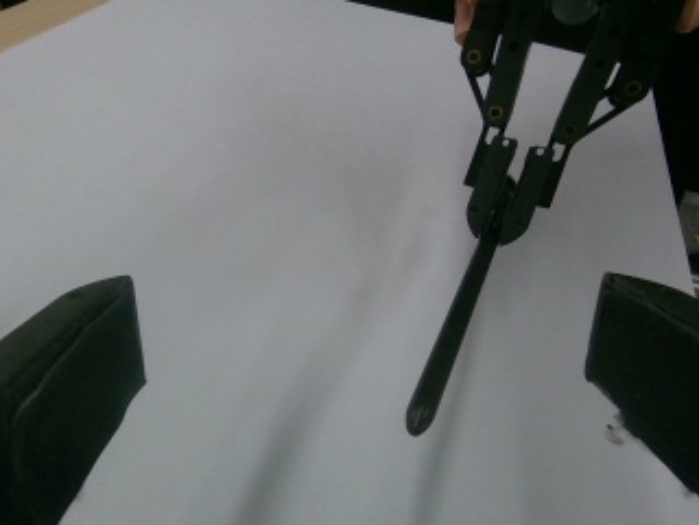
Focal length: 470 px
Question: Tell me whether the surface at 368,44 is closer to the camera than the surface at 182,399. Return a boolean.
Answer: false

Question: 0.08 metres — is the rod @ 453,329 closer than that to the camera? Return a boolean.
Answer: false

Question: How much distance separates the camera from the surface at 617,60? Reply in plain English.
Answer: Approximately 0.168 metres.

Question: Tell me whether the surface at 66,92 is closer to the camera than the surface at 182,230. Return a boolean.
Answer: false

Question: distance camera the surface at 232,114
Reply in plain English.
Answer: Close to 0.330 metres.

